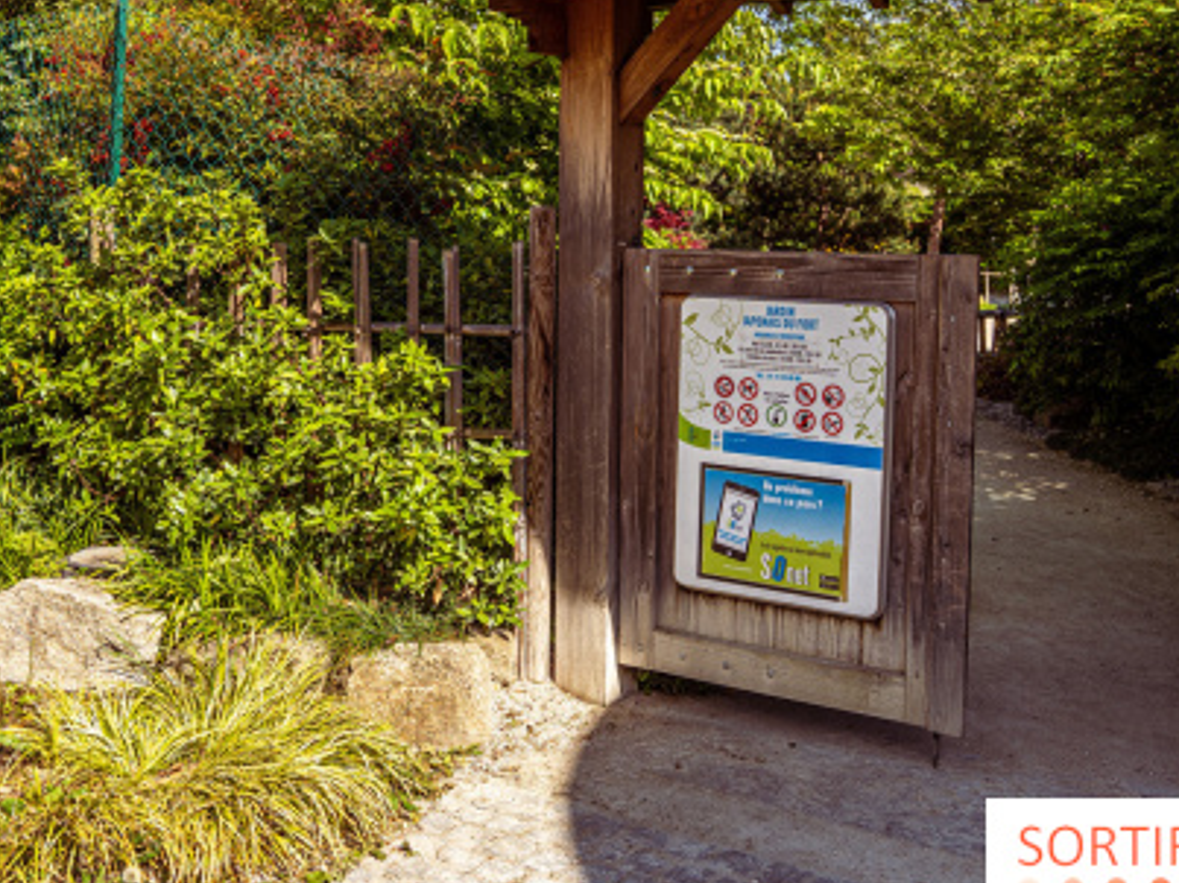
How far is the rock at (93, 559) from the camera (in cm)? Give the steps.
Edge pixels: (66, 559), (127, 559)
Actual size ≈ 23.9 cm
Size in the image = 127 - 66 = 61 px
Focal length ≈ 1280 px
Distance from the camera = focal length × actual size / size in the image = 1280 × 23.9 / 61 = 501.5 cm
